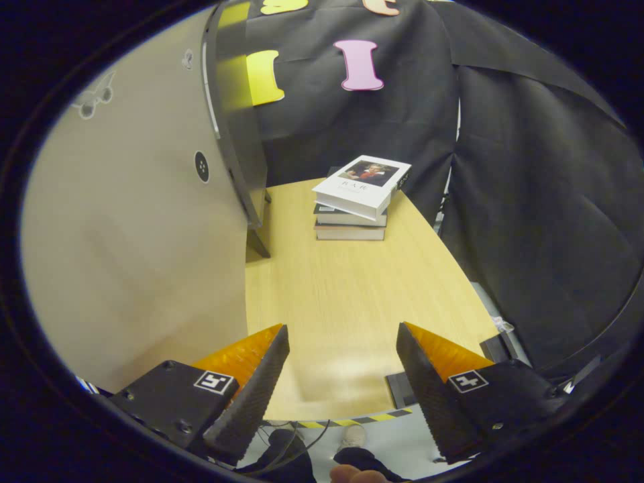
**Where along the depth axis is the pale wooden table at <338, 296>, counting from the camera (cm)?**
40.7 cm from the camera.

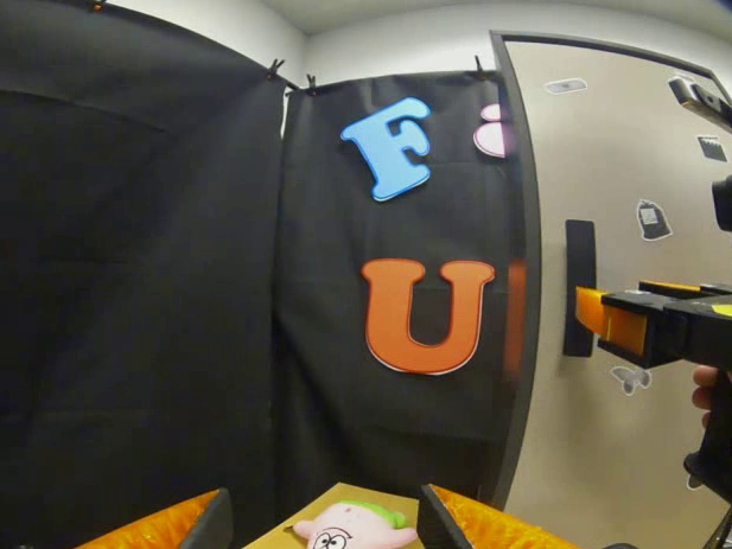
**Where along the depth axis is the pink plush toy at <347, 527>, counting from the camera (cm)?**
46.0 cm from the camera.

